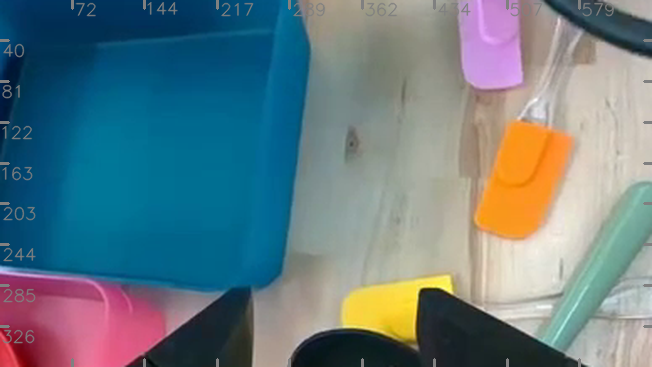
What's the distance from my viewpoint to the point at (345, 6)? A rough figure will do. 352 mm
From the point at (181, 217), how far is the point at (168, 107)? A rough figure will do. 79 mm
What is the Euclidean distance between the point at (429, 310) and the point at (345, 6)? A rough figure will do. 286 mm
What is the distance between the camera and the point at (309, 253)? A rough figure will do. 310 mm
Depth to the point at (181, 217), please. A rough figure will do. 338 mm
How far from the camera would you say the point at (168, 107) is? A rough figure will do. 365 mm
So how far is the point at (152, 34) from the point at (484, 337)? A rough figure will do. 355 mm
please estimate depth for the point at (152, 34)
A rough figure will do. 380 mm
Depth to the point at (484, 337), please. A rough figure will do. 82 mm
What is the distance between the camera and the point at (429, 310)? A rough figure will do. 100 mm
